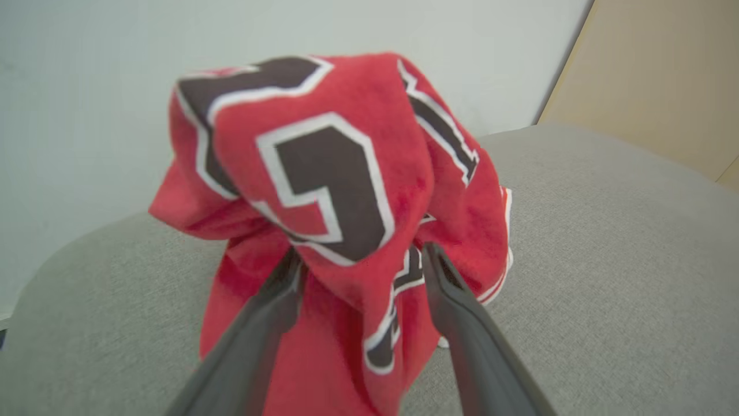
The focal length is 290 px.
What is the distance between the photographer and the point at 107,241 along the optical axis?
0.744 ft

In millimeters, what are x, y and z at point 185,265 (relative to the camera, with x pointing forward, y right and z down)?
(201, -130, 25)

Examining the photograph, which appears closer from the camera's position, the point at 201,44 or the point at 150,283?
the point at 150,283

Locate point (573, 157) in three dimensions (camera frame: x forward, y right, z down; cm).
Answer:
(41.4, 30.7, -10.9)

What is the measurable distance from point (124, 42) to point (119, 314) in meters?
0.362

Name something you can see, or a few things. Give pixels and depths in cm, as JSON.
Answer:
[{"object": "seat", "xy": [607, 260], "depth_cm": 23.3}]

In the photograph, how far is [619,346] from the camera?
17.3cm

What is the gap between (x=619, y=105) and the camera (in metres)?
0.784

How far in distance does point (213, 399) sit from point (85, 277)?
22.8cm

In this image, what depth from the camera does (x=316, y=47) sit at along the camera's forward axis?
1.535 feet

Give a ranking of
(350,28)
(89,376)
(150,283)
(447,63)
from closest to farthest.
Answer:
(89,376)
(150,283)
(350,28)
(447,63)

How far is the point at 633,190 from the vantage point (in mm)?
354

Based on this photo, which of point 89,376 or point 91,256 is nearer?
point 89,376

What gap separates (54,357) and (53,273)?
3.58 inches

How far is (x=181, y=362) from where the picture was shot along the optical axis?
15.2 centimetres

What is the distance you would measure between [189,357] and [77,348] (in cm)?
7.7

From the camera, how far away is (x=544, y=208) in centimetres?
28.6

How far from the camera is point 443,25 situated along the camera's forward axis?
0.572m
